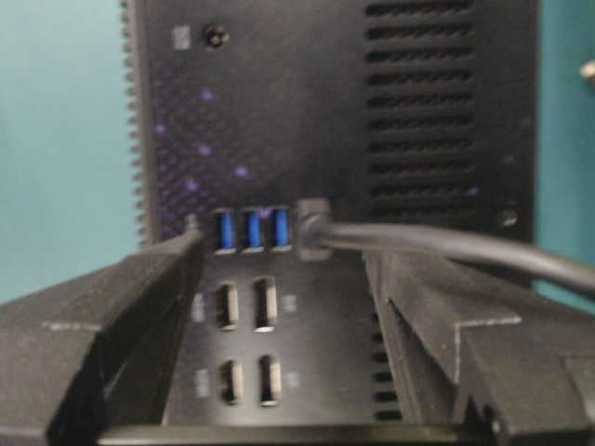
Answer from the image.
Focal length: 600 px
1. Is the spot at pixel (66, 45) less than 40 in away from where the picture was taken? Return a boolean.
True
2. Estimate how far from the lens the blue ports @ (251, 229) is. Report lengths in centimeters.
19.3
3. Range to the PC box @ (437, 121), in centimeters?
18.8
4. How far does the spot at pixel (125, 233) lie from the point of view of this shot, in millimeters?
391
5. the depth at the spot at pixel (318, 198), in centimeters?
19.0
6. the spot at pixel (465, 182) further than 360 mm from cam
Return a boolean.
False
